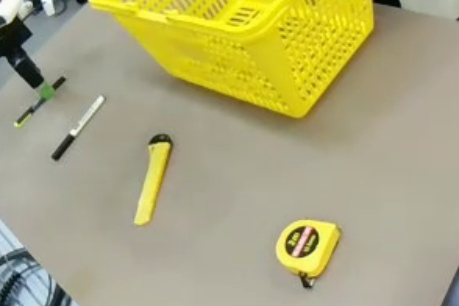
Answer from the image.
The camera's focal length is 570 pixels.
Which side of the yellow utility knife near (160, 145), left or right from the camera's view, can a gripper come in from sideways with no risk of bumping the small yellow tape measure near (306, 244)?
left
If I put my fingers on the right side of the yellow utility knife near (160, 145), from the camera's view, are they between the yellow utility knife near (160, 145) and the small yellow tape measure near (306, 244)?
yes
Ranking the objects by how close they appear to the image's bottom edge, closest first, does the yellow utility knife near (160, 145) rank above the small yellow tape measure near (306, 244)?
no
